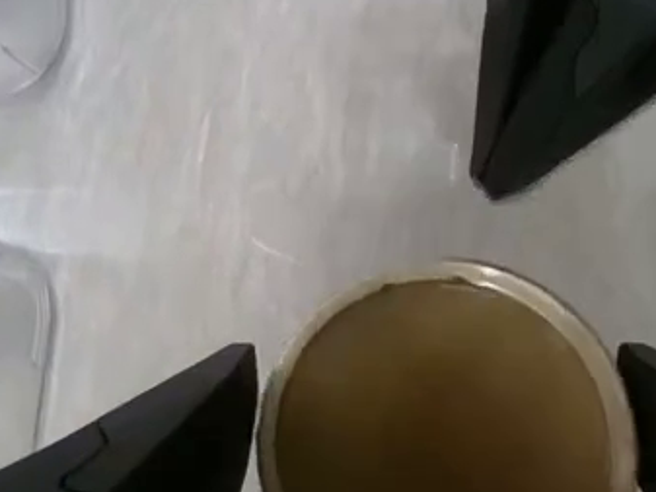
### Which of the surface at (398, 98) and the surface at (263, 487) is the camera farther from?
The surface at (398, 98).

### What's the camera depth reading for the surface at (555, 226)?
8.1 in.

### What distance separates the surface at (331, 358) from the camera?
4.0 in.

